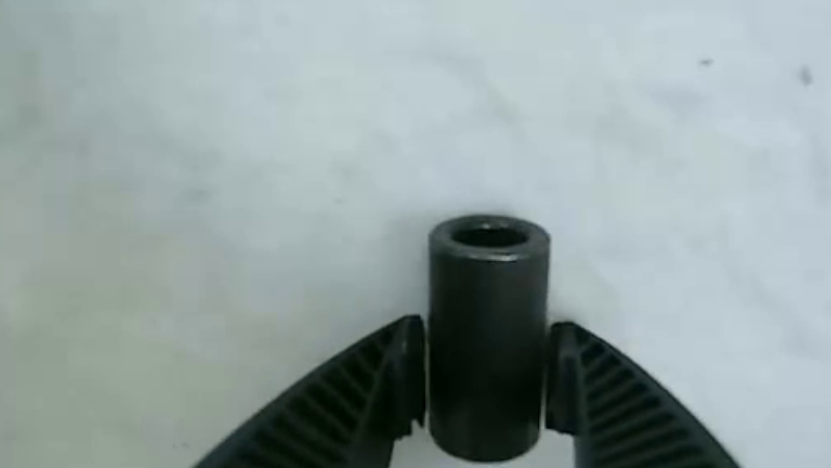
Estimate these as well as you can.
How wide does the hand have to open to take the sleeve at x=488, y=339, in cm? approximately 2.0 centimetres
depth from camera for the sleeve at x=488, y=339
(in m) approximately 0.118 metres
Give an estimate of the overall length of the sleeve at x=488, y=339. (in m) approximately 0.042 metres
